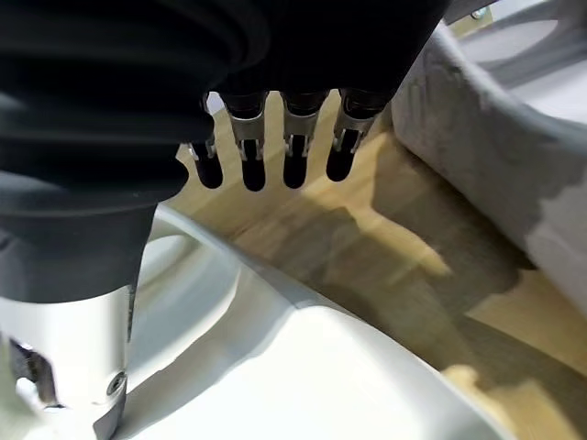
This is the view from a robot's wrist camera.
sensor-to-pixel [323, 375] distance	12 cm
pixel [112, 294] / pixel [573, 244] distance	16 cm
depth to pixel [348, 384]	11 cm
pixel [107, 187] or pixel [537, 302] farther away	pixel [537, 302]
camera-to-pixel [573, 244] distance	11 cm
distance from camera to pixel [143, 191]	6 cm
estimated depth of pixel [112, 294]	7 cm
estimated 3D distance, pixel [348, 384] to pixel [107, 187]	11 cm
